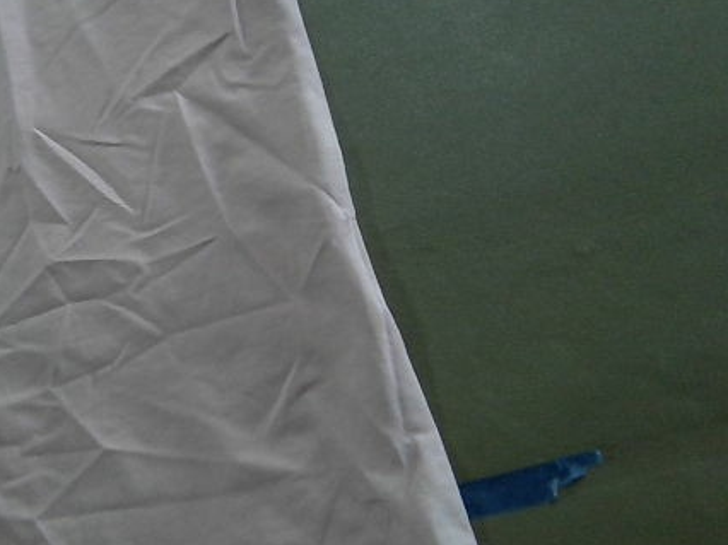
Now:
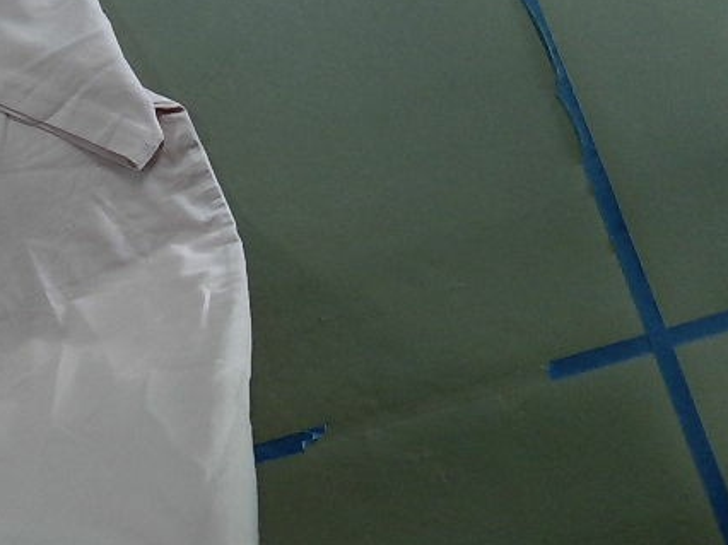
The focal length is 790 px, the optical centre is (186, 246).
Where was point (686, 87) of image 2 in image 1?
out of view
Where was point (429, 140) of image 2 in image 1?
out of view
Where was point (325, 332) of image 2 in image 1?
[585, 274]
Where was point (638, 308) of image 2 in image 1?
out of view
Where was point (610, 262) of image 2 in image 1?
out of view
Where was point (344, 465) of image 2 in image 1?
[643, 532]
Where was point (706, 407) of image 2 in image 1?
out of view
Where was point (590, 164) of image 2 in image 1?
out of view
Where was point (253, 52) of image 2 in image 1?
out of view
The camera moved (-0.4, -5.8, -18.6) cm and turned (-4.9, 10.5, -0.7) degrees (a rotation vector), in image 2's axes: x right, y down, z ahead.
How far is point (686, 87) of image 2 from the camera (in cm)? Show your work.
Same point in image 1: out of view, so can't triangulate
Depth ≈ 43.0 cm
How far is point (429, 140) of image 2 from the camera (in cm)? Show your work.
Same point in image 1: out of view, so can't triangulate
Depth ≈ 44.3 cm
